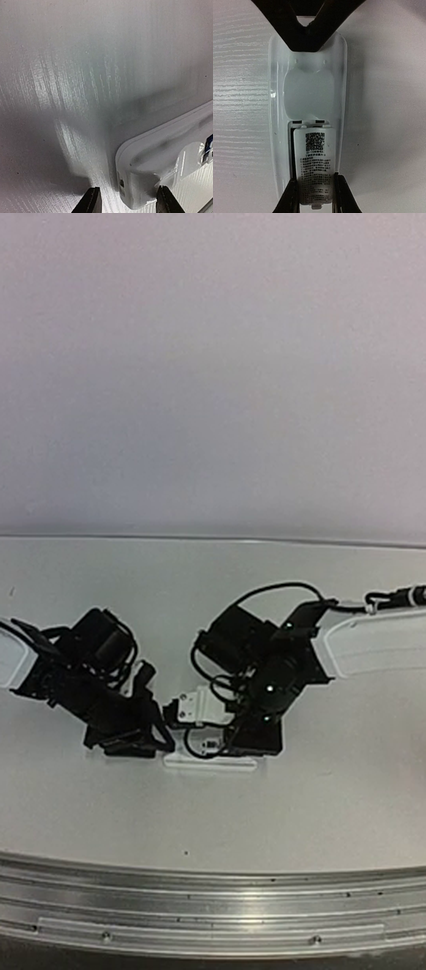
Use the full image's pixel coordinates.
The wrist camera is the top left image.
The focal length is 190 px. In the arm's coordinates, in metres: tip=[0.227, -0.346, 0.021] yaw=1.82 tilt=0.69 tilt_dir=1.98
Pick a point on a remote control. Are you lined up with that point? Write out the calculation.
Remote control: at (177, 136)
Spot straight below the gripper: (127, 196)
Offset right in the picture ≈ 0.033 m
Offset up in the picture ≈ 0.028 m
Picture right, in the arm's axes = (cos(yaw), sin(yaw)) = (cos(1.82), sin(1.82)) = (-0.247, 0.969)
Picture up, in the arm's axes = (-sin(yaw), cos(yaw)) = (-0.969, -0.247)
Move = offset right × picture right + offset up × picture up = 0.033 × (-0.247, 0.969) + 0.028 × (-0.969, -0.247) = (-0.035, 0.025) m
Goal = tip + move = (0.227, -0.346) + (-0.035, 0.025) = (0.192, -0.321) m
Distance to move = √((-0.035)² + 0.025²) = 0.043 m
Lined up (within 0.02 m)? 0.043 ≥ 0.02, so no
